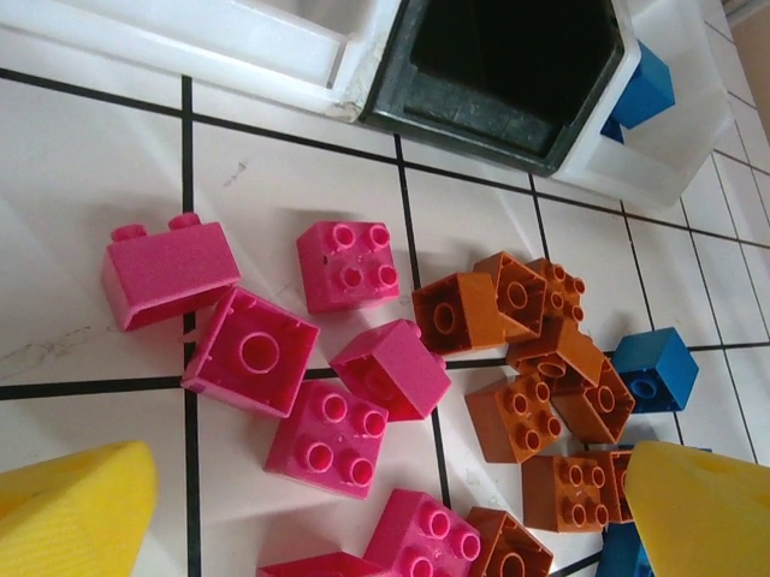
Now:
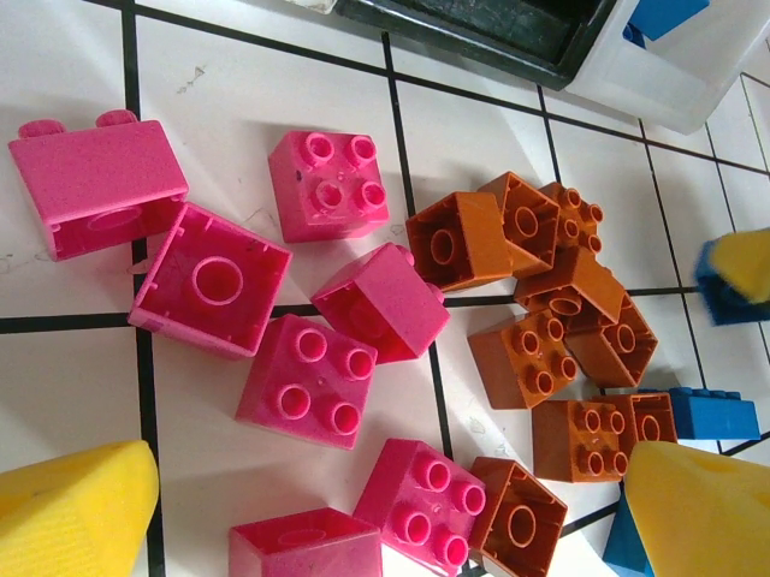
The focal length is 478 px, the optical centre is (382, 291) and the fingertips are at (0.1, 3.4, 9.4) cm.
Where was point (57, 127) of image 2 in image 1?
[141, 230]
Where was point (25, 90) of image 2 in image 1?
[104, 189]
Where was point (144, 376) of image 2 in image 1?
[190, 431]
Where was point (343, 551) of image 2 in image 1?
out of view
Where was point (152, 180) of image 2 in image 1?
[213, 272]
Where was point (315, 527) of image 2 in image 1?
[332, 569]
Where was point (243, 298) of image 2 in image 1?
[279, 367]
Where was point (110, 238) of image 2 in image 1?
[167, 313]
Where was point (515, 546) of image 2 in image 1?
out of view
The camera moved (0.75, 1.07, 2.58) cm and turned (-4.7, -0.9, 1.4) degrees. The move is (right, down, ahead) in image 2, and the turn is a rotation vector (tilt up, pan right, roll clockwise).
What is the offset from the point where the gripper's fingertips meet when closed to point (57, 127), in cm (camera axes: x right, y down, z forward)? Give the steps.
In image 1: (141, 230)
Lens distortion: small
Without the rotation = (141, 230) rotated by (4.7, 0.9, -1.4) degrees = (145, 196)
Parallax in x = 145 − 57 = 88 px
Pixels from centre = 145 − 382 = -237 px
Depth = (focal length × move right − pixels from centre × move ahead) / parallax = (478 × 0.75 − (-237) × 2.58) / 88 = (358.5 − (-611.46)) / 88 = 969.96 / 88 = 11.0 cm
Right of the camera = (x − centre x) × depth / focal length = (57 − 382) × 11.0 / 478 = -7.5 cm
Down from the camera = (y − centre y) × depth / focal length = (127 − 291) × 11.0 / 478 = -3.8 cm
From the fingertips = (right, down, depth) − fingertips = (-7.5, -3.8, 11.0) − (0.1, 3.4, 9.4) = (-7.6, -7.2, 1.6) cm
Is that point where the fingertips would close? no
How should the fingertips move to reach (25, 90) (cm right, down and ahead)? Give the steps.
In image 1: (104, 189)
Lens distortion: small
Without the rotation = (104, 189) rotated by (4.7, 0.9, -1.4) degrees = (105, 155)
Parallax in x = 105 − 25 = 80 px
Pixels from centre = 105 − 382 = -277 px
Depth = (focal length × move right − pixels from centre × move ahead) / parallax = (478 × 0.75 − (-277) × 2.58) / 80 = (358.5 − (-714.66)) / 80 = 1073.16 / 80 = 13.4 cm
Right of the camera = (x − centre x) × depth / focal length = (25 − 382) × 13.4 / 478 = -10.0 cm
Down from the camera = (y − centre y) × depth / focal length = (90 − 291) × 13.4 / 478 = -5.6 cm
From the fingertips = (right, down, depth) − fingertips = (-10.0, -5.6, 13.4) − (0.1, 3.4, 9.4) = (-10.1, -9.0, 4.0) cm
Is that point where the fingertips would close? no
